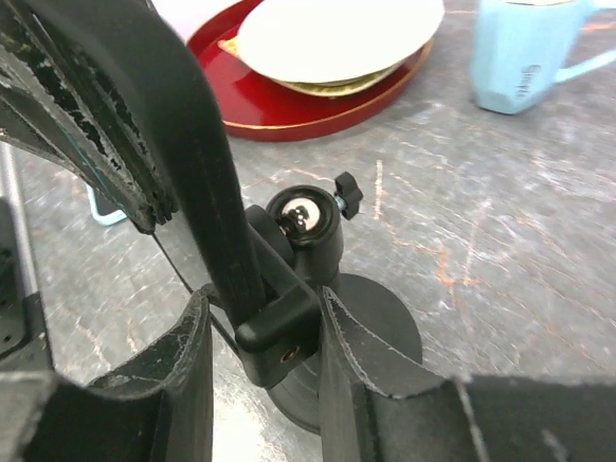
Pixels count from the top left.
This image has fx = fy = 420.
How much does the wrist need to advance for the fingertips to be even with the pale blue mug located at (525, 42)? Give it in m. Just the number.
0.244

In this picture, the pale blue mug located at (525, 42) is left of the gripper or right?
right

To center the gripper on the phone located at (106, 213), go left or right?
left

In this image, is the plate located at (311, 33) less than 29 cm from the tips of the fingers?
no

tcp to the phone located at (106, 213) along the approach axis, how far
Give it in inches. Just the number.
8.1

